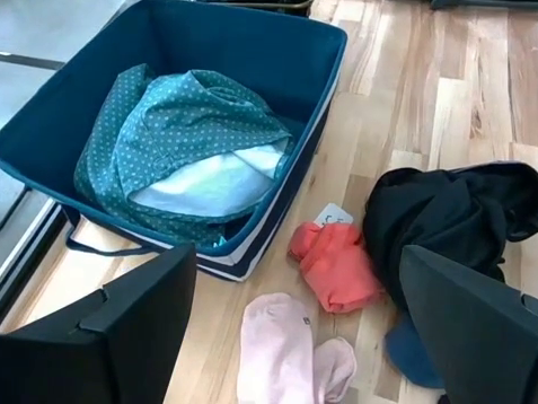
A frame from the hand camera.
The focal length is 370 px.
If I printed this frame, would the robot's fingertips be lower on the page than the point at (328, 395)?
No.
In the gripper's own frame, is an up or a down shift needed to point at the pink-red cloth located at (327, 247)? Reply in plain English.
It's down in the gripper's frame.
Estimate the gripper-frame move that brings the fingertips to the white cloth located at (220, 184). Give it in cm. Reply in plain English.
Move the gripper 5.8 cm to the left, 5.3 cm down and 26.3 cm forward.
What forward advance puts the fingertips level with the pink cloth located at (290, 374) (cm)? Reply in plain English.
I'd say 15.0 cm.
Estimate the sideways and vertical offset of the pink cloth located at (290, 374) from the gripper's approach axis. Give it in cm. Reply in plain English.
To line the gripper up with the pink cloth located at (290, 374) in its own frame, it should move 1.0 cm to the right and 19.1 cm down.
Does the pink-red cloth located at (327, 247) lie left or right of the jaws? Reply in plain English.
My answer: right.
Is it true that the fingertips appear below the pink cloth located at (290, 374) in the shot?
No.
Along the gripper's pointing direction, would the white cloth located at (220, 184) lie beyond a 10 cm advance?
yes
